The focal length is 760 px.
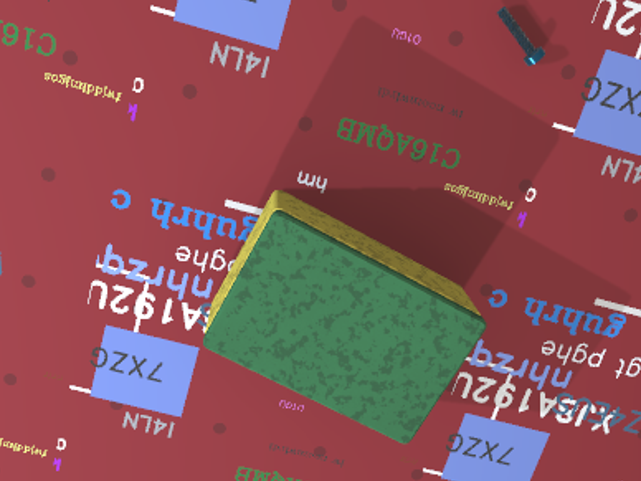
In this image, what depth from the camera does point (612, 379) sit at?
33.2 cm

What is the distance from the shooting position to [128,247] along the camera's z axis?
0.30m

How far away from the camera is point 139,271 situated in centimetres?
30.7

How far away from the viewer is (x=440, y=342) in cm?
27.9

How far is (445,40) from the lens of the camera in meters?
0.29

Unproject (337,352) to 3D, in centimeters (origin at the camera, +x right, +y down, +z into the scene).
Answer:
(0.6, 4.1, 27.8)

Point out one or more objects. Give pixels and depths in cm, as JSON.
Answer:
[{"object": "bolt", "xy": [522, 38], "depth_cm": 28.5}, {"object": "sponge", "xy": [342, 319], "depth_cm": 27.4}]

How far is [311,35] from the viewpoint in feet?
0.94

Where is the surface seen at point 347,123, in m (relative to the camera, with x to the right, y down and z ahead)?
(0.011, -0.045, 0.295)

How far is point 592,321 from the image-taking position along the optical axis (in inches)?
12.75

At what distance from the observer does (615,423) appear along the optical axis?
338 millimetres
